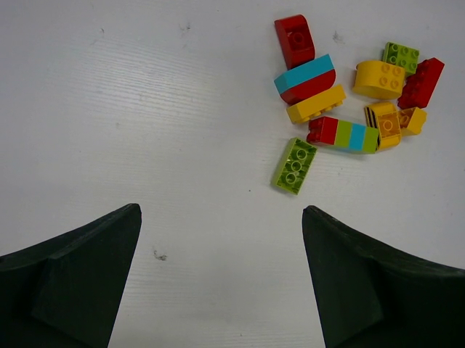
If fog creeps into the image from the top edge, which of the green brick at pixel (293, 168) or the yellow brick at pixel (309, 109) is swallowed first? the yellow brick
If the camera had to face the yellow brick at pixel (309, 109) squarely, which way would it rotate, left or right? right
